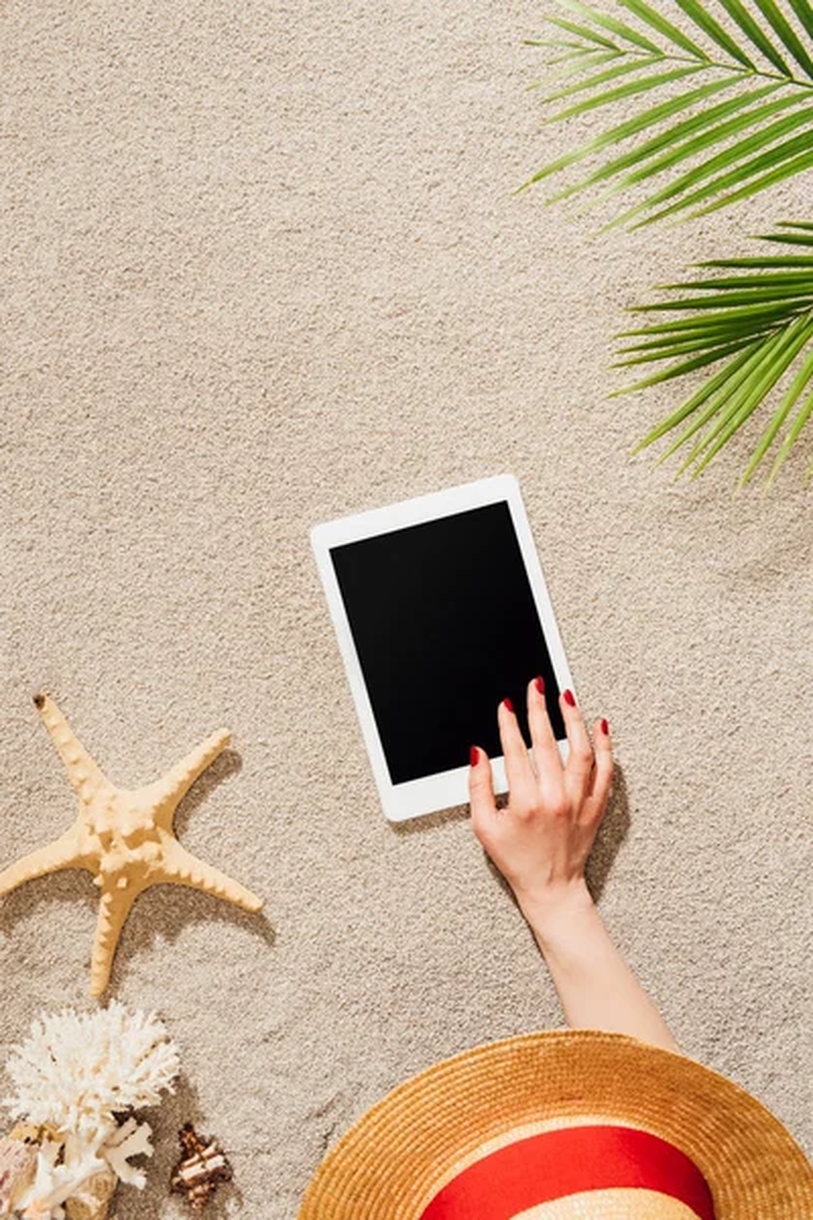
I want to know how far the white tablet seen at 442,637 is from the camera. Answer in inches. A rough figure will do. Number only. 44
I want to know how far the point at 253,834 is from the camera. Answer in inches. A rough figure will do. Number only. 45
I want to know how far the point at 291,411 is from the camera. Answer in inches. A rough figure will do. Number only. 45
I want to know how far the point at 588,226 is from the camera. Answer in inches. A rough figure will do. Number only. 45
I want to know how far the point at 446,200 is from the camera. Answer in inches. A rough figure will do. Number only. 45
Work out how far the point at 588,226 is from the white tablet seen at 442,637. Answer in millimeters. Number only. 356
